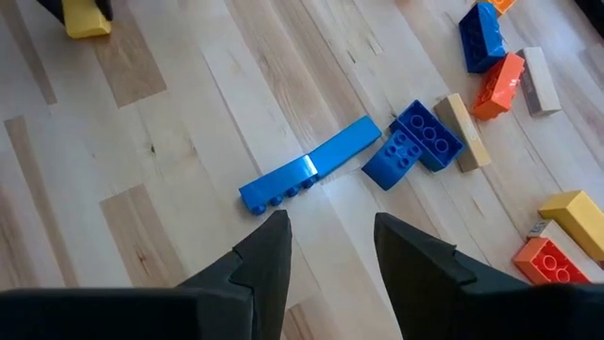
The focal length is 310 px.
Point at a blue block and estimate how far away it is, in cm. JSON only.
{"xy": [387, 168], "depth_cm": 28.0}
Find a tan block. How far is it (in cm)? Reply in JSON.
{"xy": [475, 159], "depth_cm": 28.8}
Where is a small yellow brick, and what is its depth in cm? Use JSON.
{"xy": [87, 24], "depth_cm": 27.0}
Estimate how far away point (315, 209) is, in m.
0.28
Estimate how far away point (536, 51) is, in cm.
33.7
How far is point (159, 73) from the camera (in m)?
0.29
